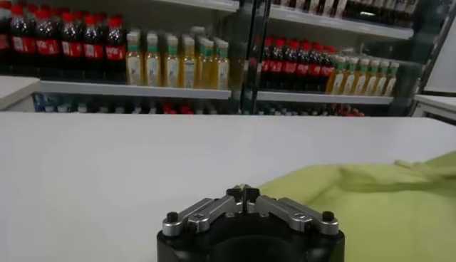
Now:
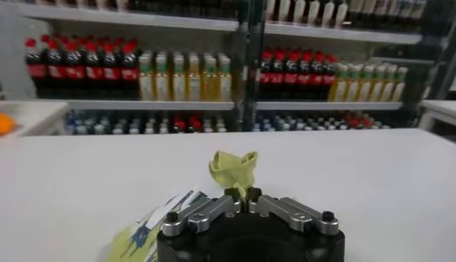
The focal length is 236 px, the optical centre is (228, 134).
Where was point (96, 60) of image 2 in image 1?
[74, 33]
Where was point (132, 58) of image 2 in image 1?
[118, 34]
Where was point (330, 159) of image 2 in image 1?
[365, 145]
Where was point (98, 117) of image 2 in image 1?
[75, 103]
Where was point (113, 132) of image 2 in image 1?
hidden
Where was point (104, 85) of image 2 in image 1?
[84, 65]
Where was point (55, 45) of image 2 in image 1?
[22, 14]
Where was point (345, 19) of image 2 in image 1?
[345, 9]
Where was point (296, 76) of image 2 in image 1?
[295, 65]
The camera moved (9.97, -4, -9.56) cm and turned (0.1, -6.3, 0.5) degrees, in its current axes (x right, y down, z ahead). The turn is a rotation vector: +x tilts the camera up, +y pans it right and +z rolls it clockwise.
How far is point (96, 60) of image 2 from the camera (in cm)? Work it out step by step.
Same point in image 1: (74, 33)
Lens distortion: small
With the camera's turn undone = (74, 33) rotated by (-0.1, 6.3, -0.5) degrees = (108, 41)
Parallax in y = 41 − 60 = -19 px
Pixels from centre = 41 − 134 = -93 px
Depth = (focal length × move down − pixels from centre × move ahead) ÷ parallax = (236 × (-4) − (-93) × (-9.56)) ÷ (-19) = (-944 − 889.08) ÷ (-19) = -1833.08 ÷ (-19) = 96.5 cm
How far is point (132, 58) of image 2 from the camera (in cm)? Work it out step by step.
Same point in image 1: (118, 34)
Lens distortion: small
With the camera's turn undone = (118, 34) rotated by (-0.1, 6.3, -0.5) degrees = (147, 40)
Parallax in y = 40 − 58 = -18 px
Pixels from centre = 40 − 134 = -94 px
Depth = (focal length × move down − pixels from centre × move ahead) ÷ parallax = (236 × (-4) − (-94) × (-9.56)) ÷ (-18) = (-944 − 898.64) ÷ (-18) = -1842.64 ÷ (-18) = 102.4 cm
